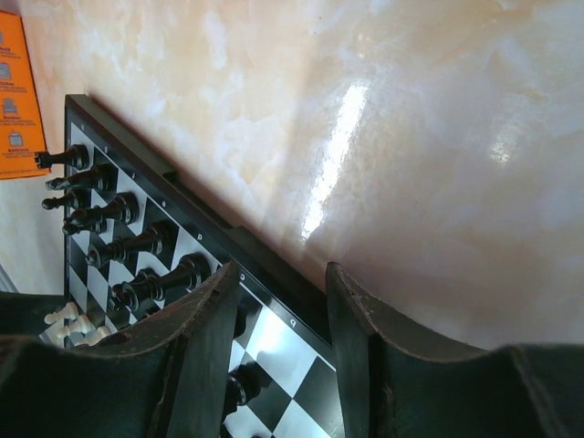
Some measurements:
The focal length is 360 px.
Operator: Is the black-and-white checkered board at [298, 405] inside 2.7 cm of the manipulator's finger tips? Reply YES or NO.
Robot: NO
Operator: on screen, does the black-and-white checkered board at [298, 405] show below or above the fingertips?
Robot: below
